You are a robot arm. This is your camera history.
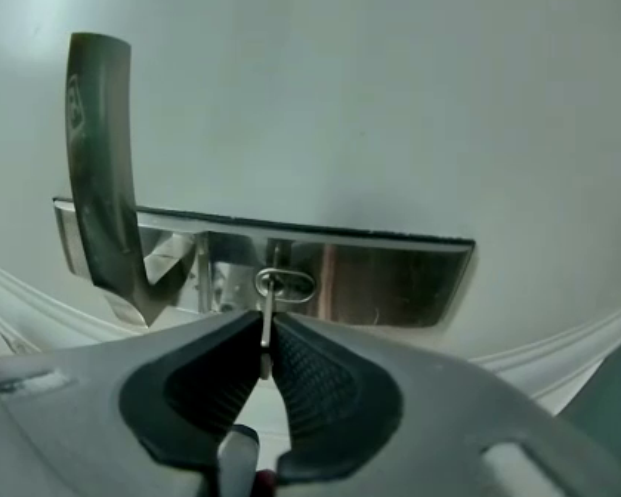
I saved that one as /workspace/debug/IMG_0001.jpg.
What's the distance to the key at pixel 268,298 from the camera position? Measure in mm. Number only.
135
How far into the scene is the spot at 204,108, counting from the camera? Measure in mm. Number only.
93
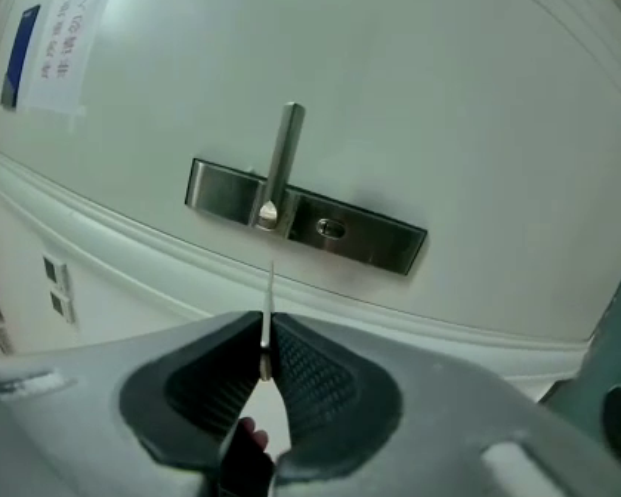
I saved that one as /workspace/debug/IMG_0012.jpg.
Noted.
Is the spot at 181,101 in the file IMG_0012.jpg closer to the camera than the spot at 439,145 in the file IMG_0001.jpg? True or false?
False.
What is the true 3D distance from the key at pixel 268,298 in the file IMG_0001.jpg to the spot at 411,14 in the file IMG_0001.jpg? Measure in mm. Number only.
181
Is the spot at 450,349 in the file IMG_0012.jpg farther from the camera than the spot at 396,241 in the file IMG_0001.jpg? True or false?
True.
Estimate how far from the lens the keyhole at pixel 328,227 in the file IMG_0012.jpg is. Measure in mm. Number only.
280
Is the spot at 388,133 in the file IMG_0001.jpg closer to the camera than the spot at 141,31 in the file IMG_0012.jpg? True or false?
True.
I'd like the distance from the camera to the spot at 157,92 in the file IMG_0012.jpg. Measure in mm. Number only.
211
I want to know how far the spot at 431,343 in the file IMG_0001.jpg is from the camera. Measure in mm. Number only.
186
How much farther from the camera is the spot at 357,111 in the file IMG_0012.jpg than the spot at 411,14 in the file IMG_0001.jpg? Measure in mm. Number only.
156
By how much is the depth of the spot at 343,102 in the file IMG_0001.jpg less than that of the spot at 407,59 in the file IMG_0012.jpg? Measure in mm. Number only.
108
